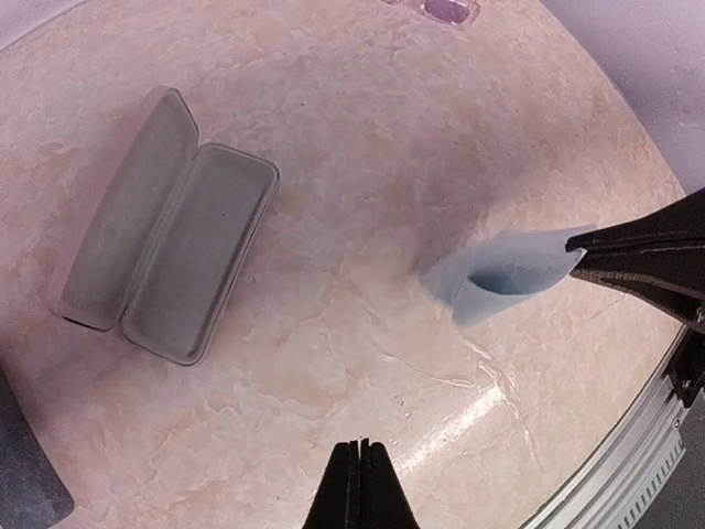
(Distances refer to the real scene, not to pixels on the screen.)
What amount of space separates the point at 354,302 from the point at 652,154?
1.548 feet

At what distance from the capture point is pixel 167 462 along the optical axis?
232 millimetres

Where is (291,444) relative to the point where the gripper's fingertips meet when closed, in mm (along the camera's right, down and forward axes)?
(-45, 76, 159)

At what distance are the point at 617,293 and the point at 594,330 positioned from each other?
0.06 metres

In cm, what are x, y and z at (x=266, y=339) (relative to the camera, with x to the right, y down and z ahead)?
(-6.2, 5.3, 26.8)

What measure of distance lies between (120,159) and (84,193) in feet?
0.36

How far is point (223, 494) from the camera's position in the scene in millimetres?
234

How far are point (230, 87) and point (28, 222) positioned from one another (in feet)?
0.71

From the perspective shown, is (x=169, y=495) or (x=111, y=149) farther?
(x=111, y=149)

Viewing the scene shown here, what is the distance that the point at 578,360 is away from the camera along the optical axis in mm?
312

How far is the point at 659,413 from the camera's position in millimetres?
317

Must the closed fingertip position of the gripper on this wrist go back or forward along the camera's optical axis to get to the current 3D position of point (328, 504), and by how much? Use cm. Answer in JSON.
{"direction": "back", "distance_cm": 2.9}

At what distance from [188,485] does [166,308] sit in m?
0.13

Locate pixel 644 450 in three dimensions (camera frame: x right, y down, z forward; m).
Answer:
(0.313, 0.198, 0.303)

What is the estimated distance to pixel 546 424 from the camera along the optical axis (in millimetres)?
291

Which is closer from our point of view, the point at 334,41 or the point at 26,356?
the point at 26,356

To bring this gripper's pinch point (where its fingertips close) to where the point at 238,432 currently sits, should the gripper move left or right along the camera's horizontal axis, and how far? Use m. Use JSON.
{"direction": "left", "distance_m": 0.082}

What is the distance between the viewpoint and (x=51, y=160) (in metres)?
0.26

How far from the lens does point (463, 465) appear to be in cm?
27.1

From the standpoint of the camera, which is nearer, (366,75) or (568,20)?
(366,75)

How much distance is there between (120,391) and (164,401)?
0.04 meters

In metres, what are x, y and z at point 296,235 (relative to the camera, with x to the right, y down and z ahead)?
(-0.042, -0.023, 0.291)

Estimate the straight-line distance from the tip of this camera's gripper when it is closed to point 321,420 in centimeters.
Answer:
17.9

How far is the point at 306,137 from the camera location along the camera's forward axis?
313 millimetres

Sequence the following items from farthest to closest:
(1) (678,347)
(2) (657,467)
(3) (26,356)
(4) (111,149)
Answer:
(1) (678,347) → (2) (657,467) → (4) (111,149) → (3) (26,356)

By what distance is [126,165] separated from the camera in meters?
0.20

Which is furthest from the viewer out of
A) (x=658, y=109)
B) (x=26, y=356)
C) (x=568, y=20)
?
(x=568, y=20)
